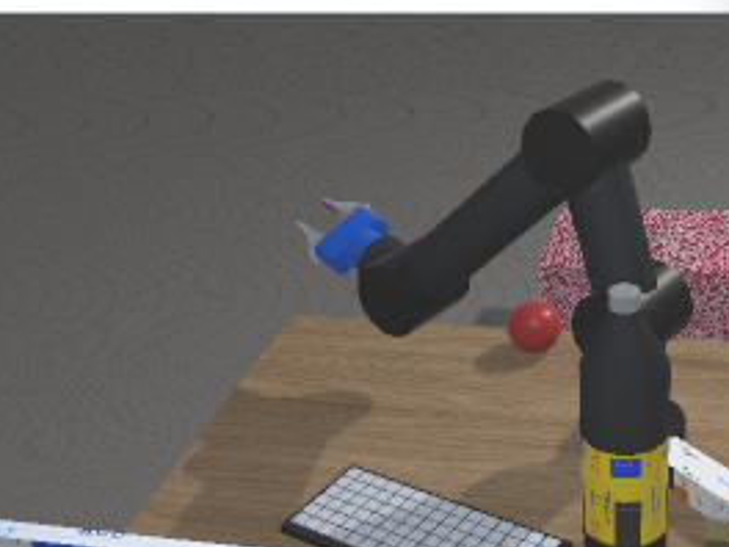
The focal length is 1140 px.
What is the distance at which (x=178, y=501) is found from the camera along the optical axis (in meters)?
1.358

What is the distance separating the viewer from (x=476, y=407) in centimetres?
145.9

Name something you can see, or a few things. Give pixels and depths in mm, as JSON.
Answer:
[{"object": "bottle", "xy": [625, 440], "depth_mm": 1062}, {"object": "keyboard", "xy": [421, 529], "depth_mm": 1227}]

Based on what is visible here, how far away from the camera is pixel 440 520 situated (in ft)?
4.050

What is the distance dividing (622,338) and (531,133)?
0.276 meters

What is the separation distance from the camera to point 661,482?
1.098 metres

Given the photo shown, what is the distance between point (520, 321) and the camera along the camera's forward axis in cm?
153.2

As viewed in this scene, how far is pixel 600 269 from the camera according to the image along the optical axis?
1235mm

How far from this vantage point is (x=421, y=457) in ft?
4.513

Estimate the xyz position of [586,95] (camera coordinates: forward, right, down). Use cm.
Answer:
(120.5, 23.4, -18.7)

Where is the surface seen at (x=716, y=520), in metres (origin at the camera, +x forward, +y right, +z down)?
(1.147, 0.367, 0.257)

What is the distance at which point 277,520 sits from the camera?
1300 mm
